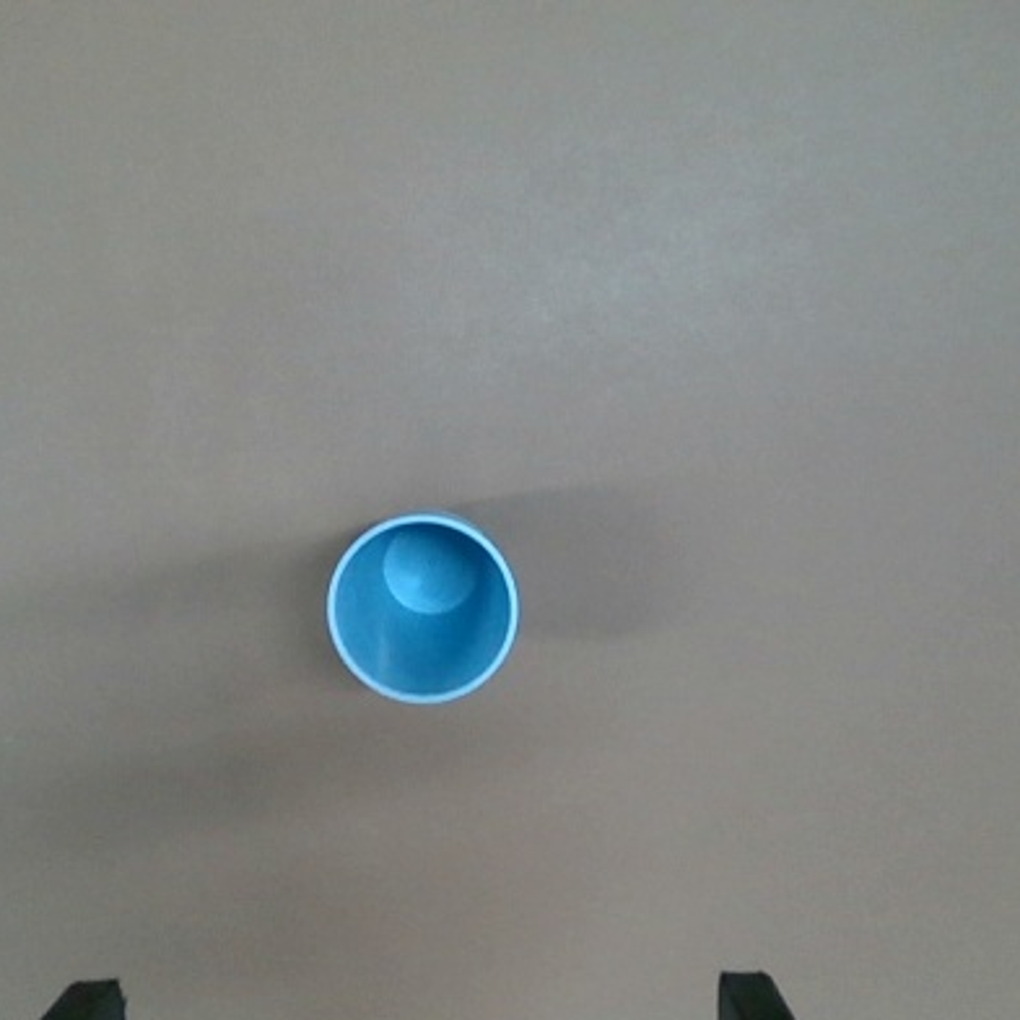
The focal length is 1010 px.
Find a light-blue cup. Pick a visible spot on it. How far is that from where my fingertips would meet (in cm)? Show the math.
Where the fingertips would meet: at (423, 992), depth ≈ 16.4 cm
Light-blue cup: at (421, 595), depth ≈ 50.9 cm
Ahead = object depth − fingertip depth = 50.9 − 16.4 = 34.5 cm
Right of the fingertips ≈ -2.3 cm
Down from the fingertips ≈ -7.6 cm
Distance = √(ahead² + right² + down²) = √(34.5² + (-2.3)² + (-7.6)²) = 35.4 cm
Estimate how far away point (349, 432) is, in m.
0.494
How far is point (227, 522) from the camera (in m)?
0.504
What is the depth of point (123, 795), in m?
0.538
